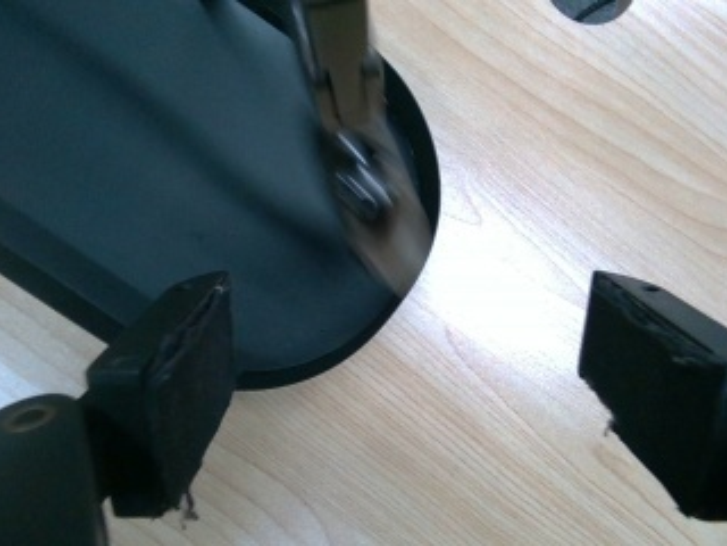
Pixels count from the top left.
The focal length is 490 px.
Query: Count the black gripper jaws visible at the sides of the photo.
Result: Two jaws
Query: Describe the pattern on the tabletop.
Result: Light wood grain
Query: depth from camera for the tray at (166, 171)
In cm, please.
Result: ~21.5 centimetres.
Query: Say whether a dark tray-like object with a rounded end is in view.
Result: Yes, a dark tray-like object with a rounded end is in view.
